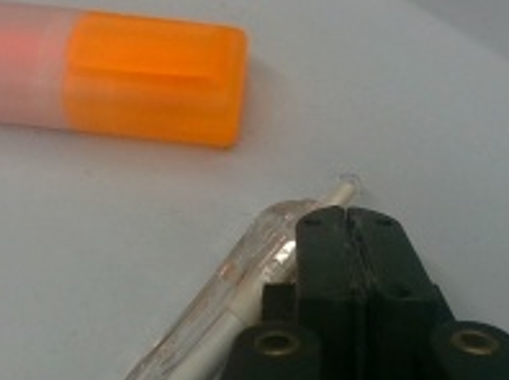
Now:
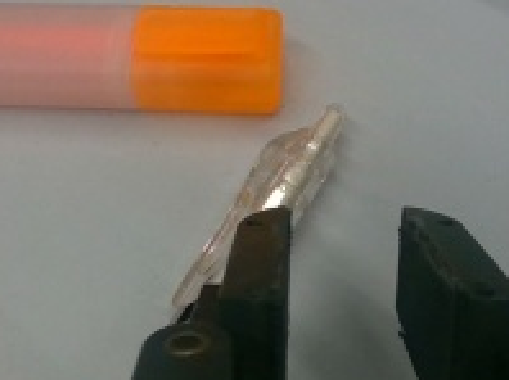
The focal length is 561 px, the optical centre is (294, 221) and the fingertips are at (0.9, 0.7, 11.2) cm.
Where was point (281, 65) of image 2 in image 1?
[242, 92]
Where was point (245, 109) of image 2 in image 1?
[197, 139]
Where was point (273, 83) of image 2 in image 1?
[232, 113]
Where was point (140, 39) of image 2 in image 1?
[77, 50]
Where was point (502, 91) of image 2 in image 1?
[488, 140]
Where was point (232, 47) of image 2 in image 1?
[186, 69]
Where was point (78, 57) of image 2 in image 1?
[1, 65]
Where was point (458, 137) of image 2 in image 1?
[438, 189]
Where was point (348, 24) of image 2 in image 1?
[322, 50]
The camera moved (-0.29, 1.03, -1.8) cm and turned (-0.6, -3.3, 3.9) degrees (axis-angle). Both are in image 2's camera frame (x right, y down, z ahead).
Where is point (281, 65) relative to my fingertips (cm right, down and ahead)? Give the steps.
Same point in image 1: (242, 92)
Lens distortion: small
Without the rotation = (242, 92) rotated by (0.6, 3.3, -3.9) degrees = (266, 89)
Parallax in y = 89 - 65 = 24 px
Pixels from centre = 89 - 221 = -132 px
Depth = (focal length * move down - pixels from centre * move ahead) / parallax = (561 * 1.03 - (-132) * (-1.8)) / 24 = (577.83 - 237.6) / 24 = 340.23 / 24 = 14.2 cm
Right of the camera = (x - centre x) * depth / focal length = (281 - 294) * 14.2 / 561 = -0.3 cm
Down from the camera = (y - centre y) * depth / focal length = (65 - 221) * 14.2 / 561 = -3.9 cm
From the fingertips = (right, down, depth) - fingertips = (-0.3, -3.9, 14.2) - (0.9, 0.7, 11.2) = (-1.2, -4.6, 3.0) cm
Between the fingers? no
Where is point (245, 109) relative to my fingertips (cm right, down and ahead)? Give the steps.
Same point in image 1: (197, 139)
Lens distortion: small
Without the rotation = (197, 139) rotated by (0.6, 3.3, -3.9) degrees = (224, 139)
Parallax in y = 139 - 109 = 30 px
Pixels from centre = 139 - 221 = -82 px
Depth = (focal length * move down - pixels from centre * move ahead) / parallax = (561 * 1.03 - (-82) * (-1.8)) / 30 = (577.83 - 147.6) / 30 = 430.23 / 30 = 14.3 cm
Right of the camera = (x - centre x) * depth / focal length = (245 - 294) * 14.3 / 561 = -1.2 cm
Down from the camera = (y - centre y) * depth / focal length = (109 - 221) * 14.3 / 561 = -2.9 cm
From the fingertips = (right, down, depth) - fingertips = (-1.2, -2.9, 14.3) - (0.9, 0.7, 11.2) = (-2.1, -3.6, 3.1) cm
Between the fingers? no
